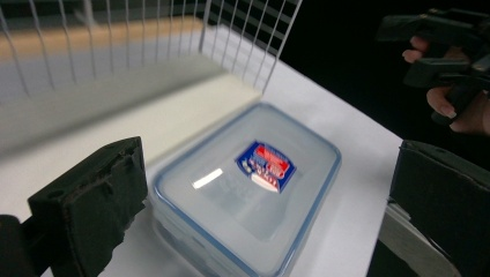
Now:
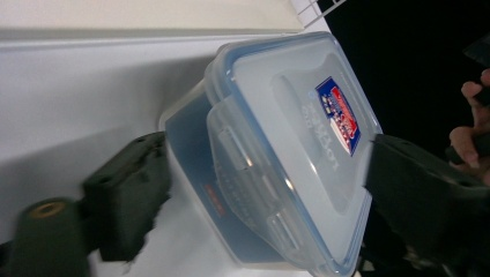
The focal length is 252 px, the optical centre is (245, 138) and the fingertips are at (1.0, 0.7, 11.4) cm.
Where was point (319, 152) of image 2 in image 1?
[240, 205]
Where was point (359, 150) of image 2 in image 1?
[294, 181]
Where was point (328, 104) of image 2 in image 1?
[249, 164]
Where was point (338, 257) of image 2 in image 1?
[264, 271]
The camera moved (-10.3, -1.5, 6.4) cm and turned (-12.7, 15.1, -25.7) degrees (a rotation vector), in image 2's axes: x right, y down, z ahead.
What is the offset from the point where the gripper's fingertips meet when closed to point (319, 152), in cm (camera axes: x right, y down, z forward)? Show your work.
In image 1: (240, 205)
Lens distortion: small
With the camera's turn undone = (240, 205) rotated by (12.7, -15.1, 25.7) degrees = (158, 127)
Parallax in x = 158 - 319 = -161 px
Pixels from centre = 158 - 245 = -87 px
Depth = (focal length * move right - pixels from centre * move ahead) / parallax = (252 * (-10.3) - (-87) * 6.4) / (-161) = (-2595.6 - (-556.8)) / (-161) = -2038.8 / (-161) = 12.7 cm
Right of the camera = (x - centre x) * depth / focal length = (319 - 245) * 12.7 / 252 = 3.7 cm
Down from the camera = (y - centre y) * depth / focal length = (152 - 138) * 12.7 / 252 = 0.7 cm
From the fingertips = (right, down, depth) - fingertips = (3.7, 0.7, 12.7) - (1.0, 0.7, 11.4) = (2.7, 0.0, 1.3) cm
Would closing now pinch that exact spot? maybe
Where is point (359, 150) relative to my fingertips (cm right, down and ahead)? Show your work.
In image 1: (294, 181)
Lens distortion: small
With the camera's turn undone = (294, 181) rotated by (12.7, -15.1, 25.7) degrees = (218, 128)
Parallax in x = 218 - 359 = -141 px
Pixels from centre = 218 - 245 = -27 px
Depth = (focal length * move right - pixels from centre * move ahead) / parallax = (252 * (-10.3) - (-27) * 6.4) / (-141) = (-2595.6 - (-172.8)) / (-141) = -2422.8 / (-141) = 17.2 cm
Right of the camera = (x - centre x) * depth / focal length = (359 - 245) * 17.2 / 252 = 7.8 cm
Down from the camera = (y - centre y) * depth / focal length = (150 - 138) * 17.2 / 252 = 0.8 cm
From the fingertips = (right, down, depth) - fingertips = (7.8, 0.8, 17.2) - (1.0, 0.7, 11.4) = (6.8, 0.1, 5.8) cm
Would closing now pinch that exact spot? no
